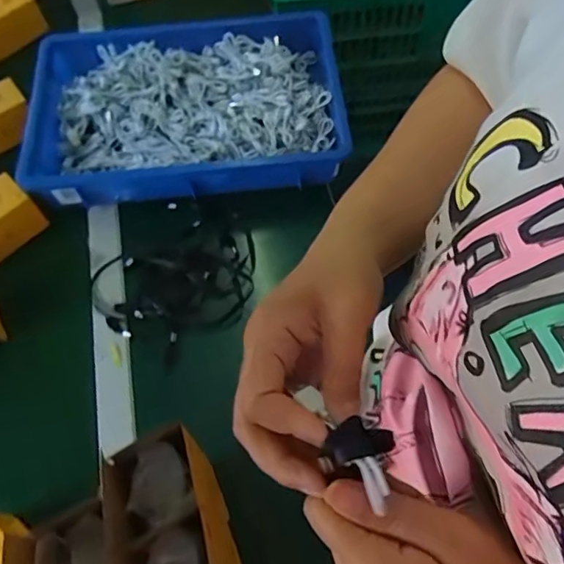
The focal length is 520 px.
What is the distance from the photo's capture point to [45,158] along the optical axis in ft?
2.439

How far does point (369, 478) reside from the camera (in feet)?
0.750

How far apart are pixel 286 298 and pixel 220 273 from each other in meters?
0.440

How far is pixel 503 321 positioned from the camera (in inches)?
7.49

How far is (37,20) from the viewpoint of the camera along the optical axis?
0.895 m

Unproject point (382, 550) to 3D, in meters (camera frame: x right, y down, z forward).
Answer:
(0.045, 0.121, 0.234)

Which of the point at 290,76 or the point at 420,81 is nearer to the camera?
the point at 290,76

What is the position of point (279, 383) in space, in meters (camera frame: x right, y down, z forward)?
(-0.001, 0.048, 0.249)

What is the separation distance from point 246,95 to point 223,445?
48.9 cm

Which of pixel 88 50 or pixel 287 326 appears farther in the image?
pixel 88 50

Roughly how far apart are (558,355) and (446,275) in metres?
0.059

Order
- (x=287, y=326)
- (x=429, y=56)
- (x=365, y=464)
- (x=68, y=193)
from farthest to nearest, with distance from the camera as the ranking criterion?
(x=429, y=56), (x=68, y=193), (x=287, y=326), (x=365, y=464)

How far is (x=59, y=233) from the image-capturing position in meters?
0.745

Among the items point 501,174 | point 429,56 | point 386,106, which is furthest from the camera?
point 386,106

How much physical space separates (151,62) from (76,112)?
5.13 inches

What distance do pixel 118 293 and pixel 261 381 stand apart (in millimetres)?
466

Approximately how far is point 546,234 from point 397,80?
975 mm

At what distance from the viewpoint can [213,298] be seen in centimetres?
67.0

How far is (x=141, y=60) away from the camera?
30.10 inches

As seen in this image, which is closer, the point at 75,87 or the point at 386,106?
the point at 75,87

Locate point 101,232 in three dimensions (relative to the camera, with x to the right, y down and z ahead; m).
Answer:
(-0.244, -0.067, 0.711)

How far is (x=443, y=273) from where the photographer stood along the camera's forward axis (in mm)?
224

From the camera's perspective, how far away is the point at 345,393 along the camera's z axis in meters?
0.250
